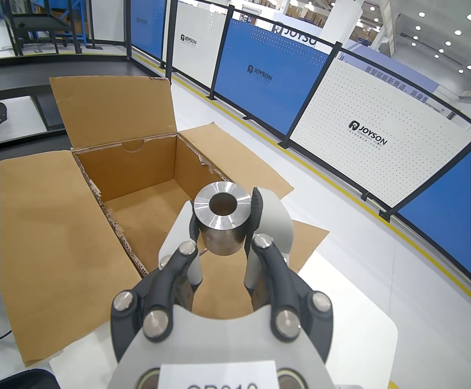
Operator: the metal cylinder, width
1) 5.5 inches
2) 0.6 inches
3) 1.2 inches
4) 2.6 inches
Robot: 3) 1.2 inches
